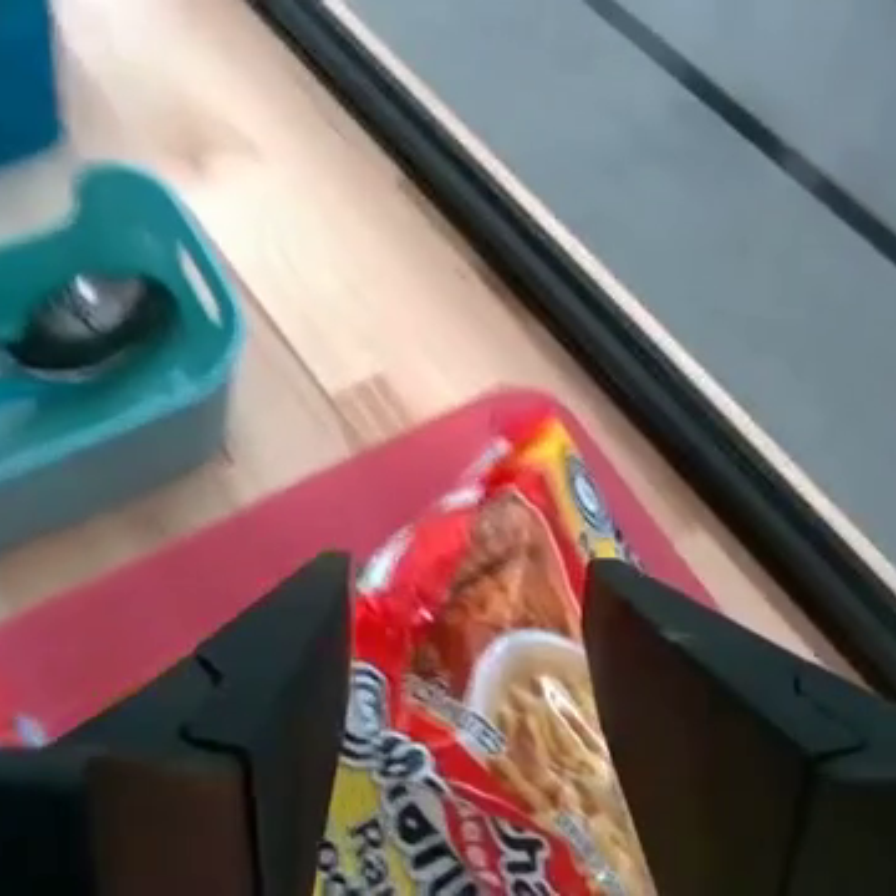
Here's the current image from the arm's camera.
[request] Report the packet at column 476, row 805's offset above or below the gripper's aim line in the gripper frame.
A: down 1.8 inches
B: up 1.8 inches
[reply] A: down 1.8 inches
[request] distance left right from fingers to the packet at column 476, row 805? (Unit: inches)
[reply] Right 0.1 inches.
[request] How far to go forward till I'm level with the spoon at column 105, row 319?
A: 7.4 inches
B: 19.8 inches
C: 4.6 inches
D: 12.1 inches
[reply] A: 7.4 inches
[request] The spoon at column 105, row 319 is to the right of the end effector, true?
A: No
B: Yes
[reply] A: No
